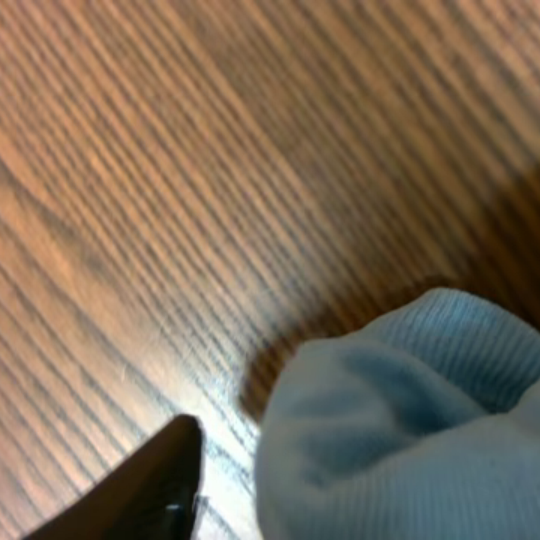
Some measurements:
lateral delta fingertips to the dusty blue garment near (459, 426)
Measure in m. 0.026 m right
